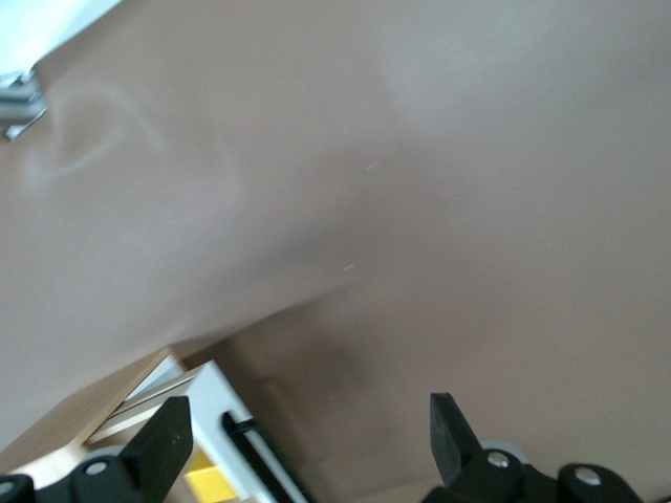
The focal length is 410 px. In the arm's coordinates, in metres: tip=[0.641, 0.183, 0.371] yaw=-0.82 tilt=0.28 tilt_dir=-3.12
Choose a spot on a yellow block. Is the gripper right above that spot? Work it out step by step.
Yellow block: at (206, 481)
Going straight down, the gripper lands at: (381, 206)
Error right in the image ≈ -0.186 m
Error up in the image ≈ -0.296 m
Image right, in the arm's axes = (cos(yaw), sin(yaw)) = (cos(-0.82), sin(-0.82)) = (0.682, -0.731)
Image up, in the arm's axes = (-sin(yaw), cos(yaw)) = (0.731, 0.682)
Move = error right * image right + error up * image up = -0.186 * (0.682, -0.731) + (-0.296) * (0.731, 0.682) = (-0.343, -0.066) m
Target = tip + move = (0.641, 0.183) + (-0.343, -0.066) = (0.298, 0.117) m
Length of the move = sqrt((-0.343)^2 + (-0.066)^2) = 0.349 m
Lined up (within 0.02 m)? 0.349 >= 0.02, so no
